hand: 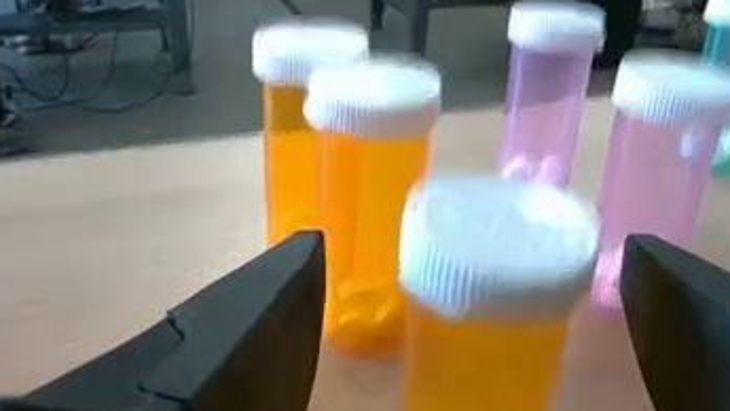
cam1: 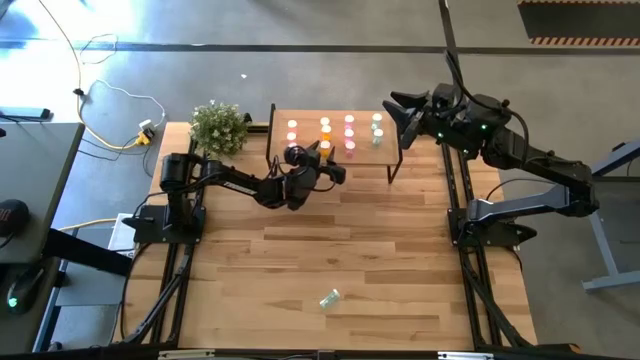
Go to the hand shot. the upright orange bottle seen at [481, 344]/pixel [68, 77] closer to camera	the upright orange bottle seen at [481, 344]
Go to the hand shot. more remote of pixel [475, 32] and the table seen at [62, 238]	pixel [475, 32]
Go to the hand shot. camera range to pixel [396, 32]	137.4 in
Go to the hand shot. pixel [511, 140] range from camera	8.0 in
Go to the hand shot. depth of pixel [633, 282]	4.0 in
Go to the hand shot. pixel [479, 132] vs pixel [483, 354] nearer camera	pixel [483, 354]
